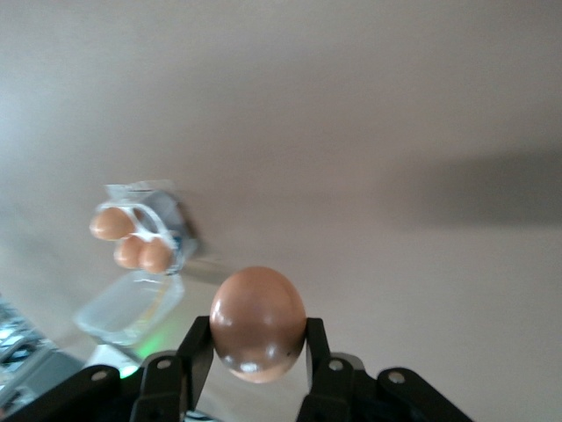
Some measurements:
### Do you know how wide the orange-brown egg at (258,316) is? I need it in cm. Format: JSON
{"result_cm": 4.2}

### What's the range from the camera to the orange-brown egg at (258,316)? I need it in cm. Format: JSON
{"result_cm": 14.4}

